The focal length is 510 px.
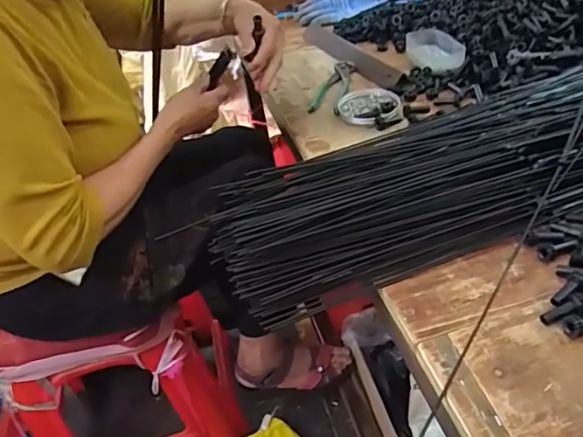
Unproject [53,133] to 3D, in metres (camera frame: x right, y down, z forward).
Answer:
(-0.275, -0.099, 0.608)

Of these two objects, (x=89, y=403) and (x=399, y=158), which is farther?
(x=89, y=403)

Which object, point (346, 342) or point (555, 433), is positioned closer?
point (555, 433)

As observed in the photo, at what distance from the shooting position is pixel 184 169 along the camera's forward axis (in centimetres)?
87.7

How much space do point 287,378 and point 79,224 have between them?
0.557m

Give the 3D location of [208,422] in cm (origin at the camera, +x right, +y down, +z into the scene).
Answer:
(-16.5, 40.8, 102.8)

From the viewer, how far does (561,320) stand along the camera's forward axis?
41.3 centimetres

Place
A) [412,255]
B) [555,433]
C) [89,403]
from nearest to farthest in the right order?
[555,433]
[412,255]
[89,403]

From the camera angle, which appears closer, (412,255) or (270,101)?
(412,255)

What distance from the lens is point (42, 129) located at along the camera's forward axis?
1.930 feet

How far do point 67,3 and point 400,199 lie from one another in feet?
1.756

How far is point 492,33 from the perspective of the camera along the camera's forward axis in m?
0.795

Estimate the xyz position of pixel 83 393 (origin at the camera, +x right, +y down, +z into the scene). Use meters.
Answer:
(-0.502, 0.425, 1.263)

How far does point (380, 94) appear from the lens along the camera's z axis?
0.755 meters

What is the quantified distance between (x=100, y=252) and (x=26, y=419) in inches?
16.72

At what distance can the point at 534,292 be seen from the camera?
446 millimetres

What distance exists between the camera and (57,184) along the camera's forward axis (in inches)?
23.67

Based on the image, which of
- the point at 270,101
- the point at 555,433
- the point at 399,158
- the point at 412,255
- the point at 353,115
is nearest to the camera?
the point at 555,433

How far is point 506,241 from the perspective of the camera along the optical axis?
49.1 centimetres

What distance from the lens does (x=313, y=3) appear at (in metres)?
1.037

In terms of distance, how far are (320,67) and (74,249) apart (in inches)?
19.86

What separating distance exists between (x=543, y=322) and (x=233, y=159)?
0.594m

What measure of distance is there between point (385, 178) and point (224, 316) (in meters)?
0.933
